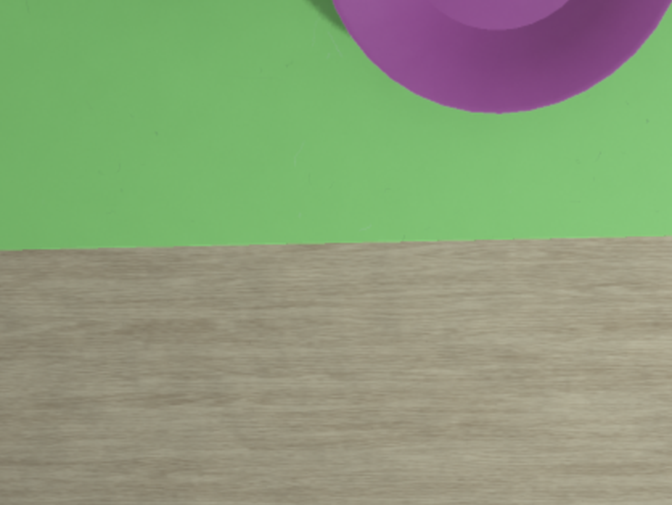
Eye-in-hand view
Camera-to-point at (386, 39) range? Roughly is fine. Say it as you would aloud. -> Three hundred seventy-eight millimetres.
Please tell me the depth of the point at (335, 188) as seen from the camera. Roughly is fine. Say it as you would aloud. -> Four hundred thirty-seven millimetres.
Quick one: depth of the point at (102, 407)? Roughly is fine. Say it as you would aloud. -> One thousand four hundred seventeen millimetres.
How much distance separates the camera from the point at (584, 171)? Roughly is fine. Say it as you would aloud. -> Four hundred twenty-one millimetres.
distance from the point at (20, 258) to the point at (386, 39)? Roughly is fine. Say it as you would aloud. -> One thousand fifteen millimetres.
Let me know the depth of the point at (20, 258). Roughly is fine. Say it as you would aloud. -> One thousand two hundred seventy-seven millimetres.
